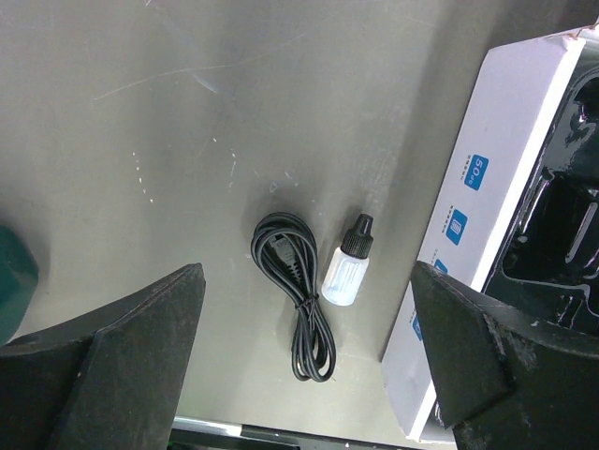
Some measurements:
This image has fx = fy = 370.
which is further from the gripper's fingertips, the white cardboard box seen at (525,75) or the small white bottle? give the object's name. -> the white cardboard box
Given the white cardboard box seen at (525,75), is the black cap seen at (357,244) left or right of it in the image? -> left
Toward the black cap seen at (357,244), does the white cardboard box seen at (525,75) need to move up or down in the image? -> down
